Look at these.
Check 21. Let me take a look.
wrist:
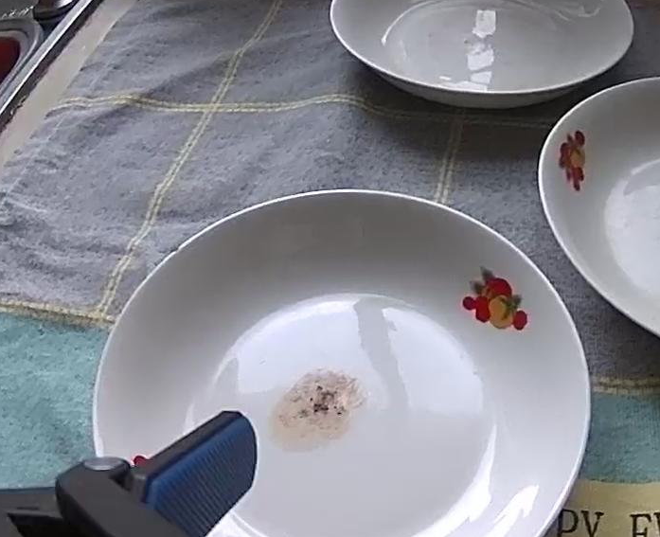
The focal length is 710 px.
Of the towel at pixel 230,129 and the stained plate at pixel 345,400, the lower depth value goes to the stained plate.
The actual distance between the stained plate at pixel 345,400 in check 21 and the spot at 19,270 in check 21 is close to 193 mm.
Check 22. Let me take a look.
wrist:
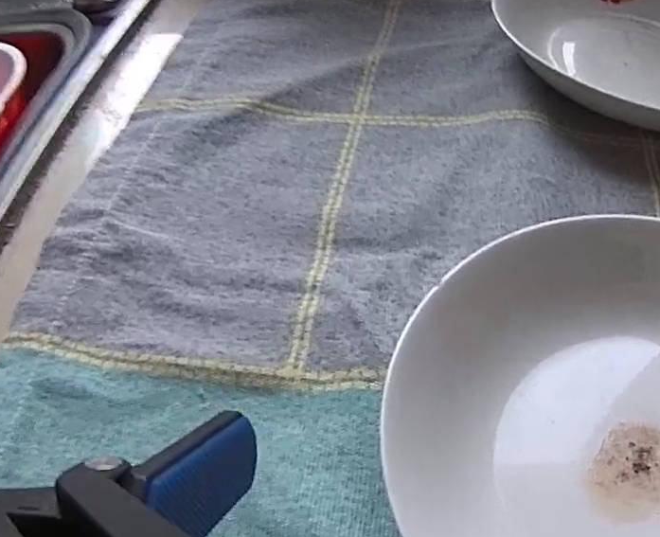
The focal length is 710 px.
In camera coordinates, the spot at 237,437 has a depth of 137 mm.
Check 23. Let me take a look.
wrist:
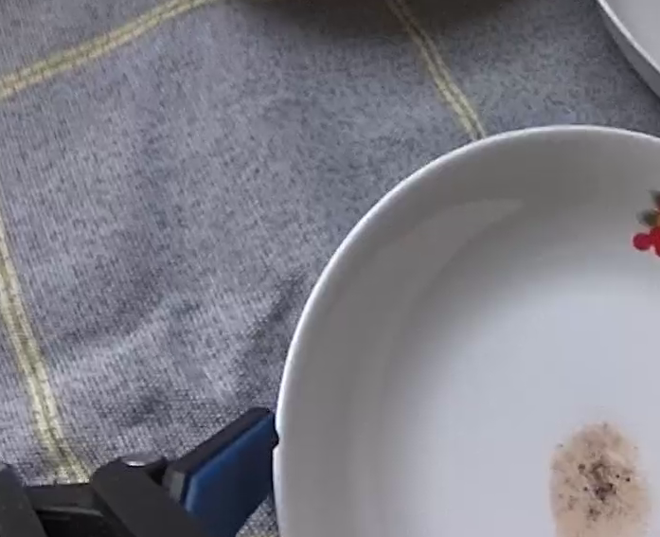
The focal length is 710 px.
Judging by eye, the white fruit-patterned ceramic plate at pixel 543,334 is 180 mm from the camera.
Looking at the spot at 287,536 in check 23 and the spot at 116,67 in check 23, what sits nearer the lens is the spot at 287,536 in check 23.
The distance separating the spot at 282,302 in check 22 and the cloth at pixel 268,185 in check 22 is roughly 69 mm.
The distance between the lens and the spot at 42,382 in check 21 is 300 mm.
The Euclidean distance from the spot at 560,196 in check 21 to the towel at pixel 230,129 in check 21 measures 191 mm.
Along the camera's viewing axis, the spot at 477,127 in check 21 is 369 mm out.
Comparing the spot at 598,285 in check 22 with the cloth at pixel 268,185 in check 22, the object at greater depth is the cloth at pixel 268,185 in check 22.
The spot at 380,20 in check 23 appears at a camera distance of 226 mm.
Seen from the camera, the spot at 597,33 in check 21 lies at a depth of 386 mm.
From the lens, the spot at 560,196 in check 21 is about 295 mm away.
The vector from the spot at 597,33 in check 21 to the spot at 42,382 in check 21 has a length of 358 mm.
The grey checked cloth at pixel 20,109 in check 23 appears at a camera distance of 197 mm.
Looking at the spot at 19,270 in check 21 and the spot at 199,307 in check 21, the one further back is the spot at 19,270 in check 21.
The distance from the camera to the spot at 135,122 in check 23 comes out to 197 mm.
